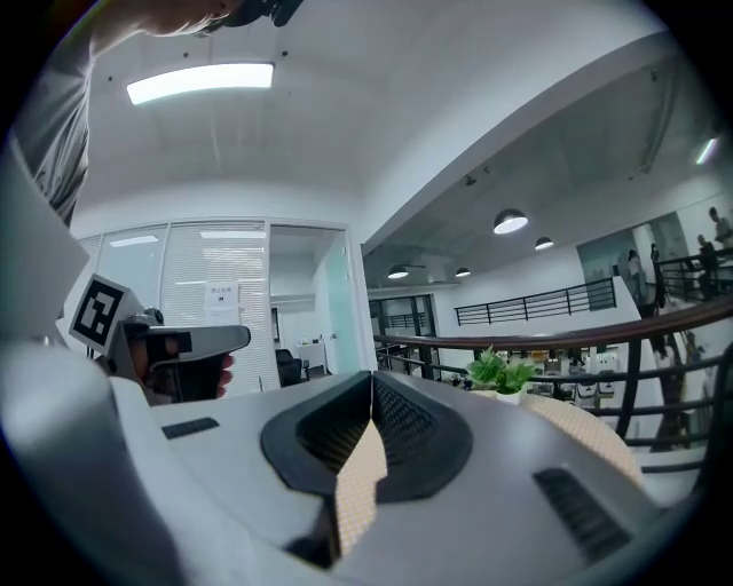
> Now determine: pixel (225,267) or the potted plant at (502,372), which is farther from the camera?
The more distant is pixel (225,267).
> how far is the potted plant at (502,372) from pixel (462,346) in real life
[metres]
Just about 0.588 m.
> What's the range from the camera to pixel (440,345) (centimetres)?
Pixel (440,345) sits about 128.0 cm away.
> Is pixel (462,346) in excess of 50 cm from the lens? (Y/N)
Y.
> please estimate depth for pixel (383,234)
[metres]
Pixel (383,234) sits about 1.988 m away.
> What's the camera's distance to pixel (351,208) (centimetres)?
Approximately 222.4 cm.
